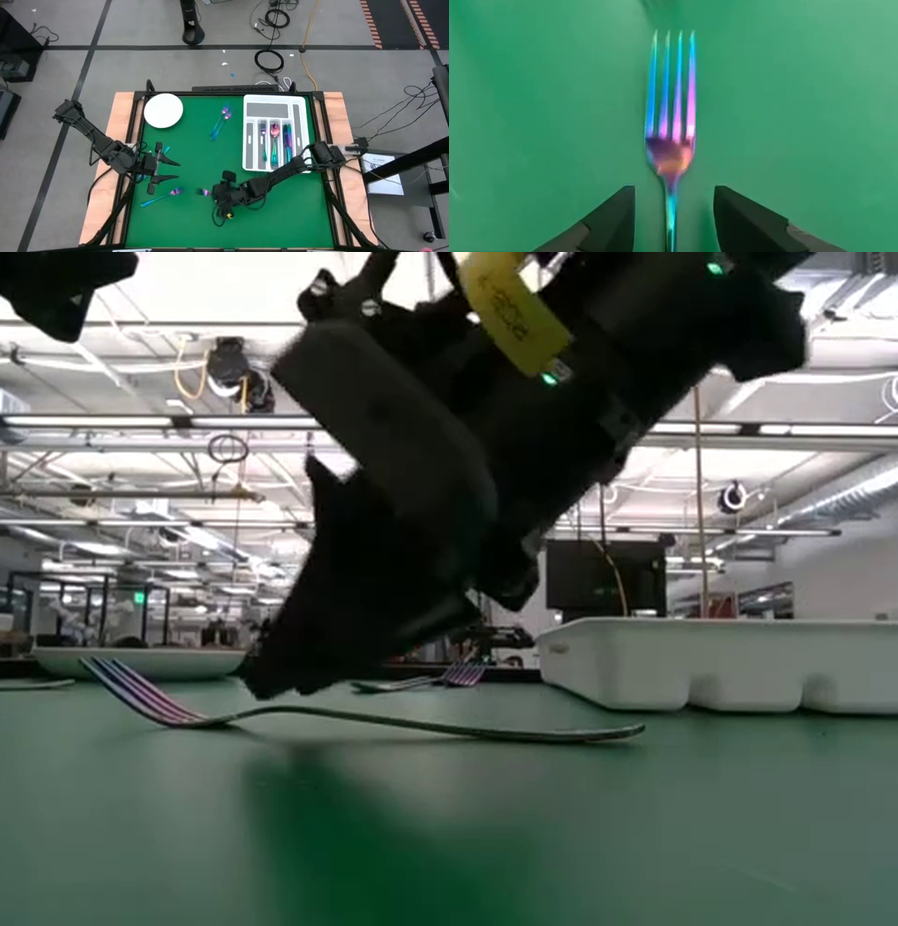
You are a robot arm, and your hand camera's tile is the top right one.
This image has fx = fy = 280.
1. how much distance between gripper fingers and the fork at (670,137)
around 0.03 metres
